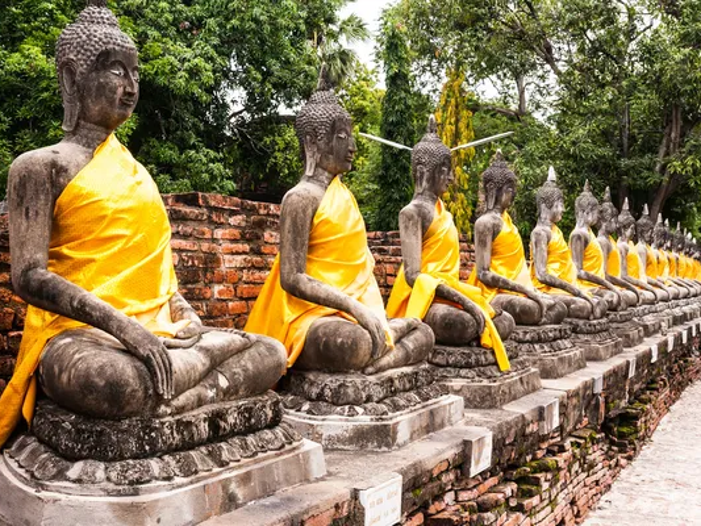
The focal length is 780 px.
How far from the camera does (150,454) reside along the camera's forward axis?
2489 millimetres

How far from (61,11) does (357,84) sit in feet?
39.0

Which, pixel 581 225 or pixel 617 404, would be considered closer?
pixel 617 404

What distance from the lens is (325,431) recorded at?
3.59m

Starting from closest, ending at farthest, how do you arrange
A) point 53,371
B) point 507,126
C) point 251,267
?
1. point 53,371
2. point 251,267
3. point 507,126

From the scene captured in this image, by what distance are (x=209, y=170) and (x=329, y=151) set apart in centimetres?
1105

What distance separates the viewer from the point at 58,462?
2469mm

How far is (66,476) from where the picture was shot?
94.3 inches

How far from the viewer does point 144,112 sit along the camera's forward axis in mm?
14970

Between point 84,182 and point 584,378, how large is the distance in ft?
15.6

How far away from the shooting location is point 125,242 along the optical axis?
280 centimetres

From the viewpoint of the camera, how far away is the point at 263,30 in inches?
619

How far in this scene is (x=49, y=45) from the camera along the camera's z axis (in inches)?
519

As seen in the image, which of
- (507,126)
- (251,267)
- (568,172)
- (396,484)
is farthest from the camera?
(507,126)

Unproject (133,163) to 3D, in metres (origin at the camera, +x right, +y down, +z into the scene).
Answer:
(-0.82, -0.37, 2.94)

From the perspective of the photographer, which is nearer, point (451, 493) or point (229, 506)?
point (229, 506)

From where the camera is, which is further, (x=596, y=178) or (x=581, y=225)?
(x=596, y=178)

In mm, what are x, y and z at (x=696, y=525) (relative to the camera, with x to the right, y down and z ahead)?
(2578, 1955, 5806)

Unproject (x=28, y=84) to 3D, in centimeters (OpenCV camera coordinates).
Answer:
(-518, -287, 1258)

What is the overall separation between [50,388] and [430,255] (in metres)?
2.87

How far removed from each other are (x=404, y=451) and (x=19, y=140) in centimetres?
1070

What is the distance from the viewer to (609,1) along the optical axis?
642 inches

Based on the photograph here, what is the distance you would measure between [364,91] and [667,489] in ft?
62.5
